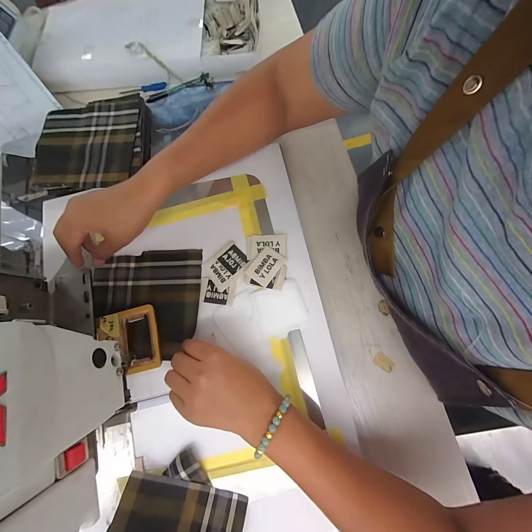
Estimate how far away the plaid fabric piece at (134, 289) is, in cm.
33.8
